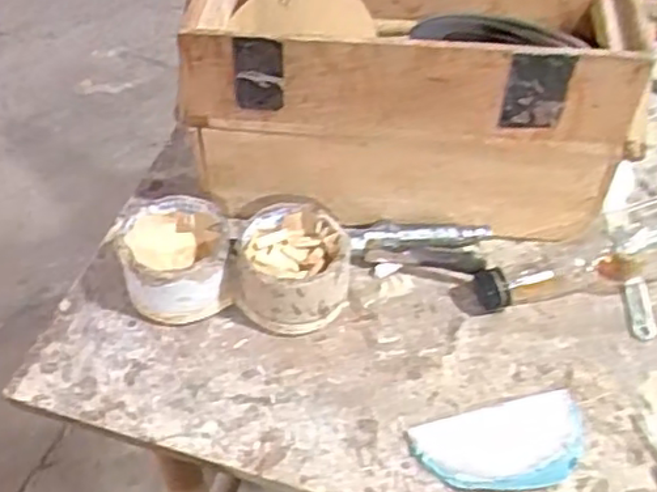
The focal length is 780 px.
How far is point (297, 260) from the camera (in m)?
0.561
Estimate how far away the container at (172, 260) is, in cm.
60.2
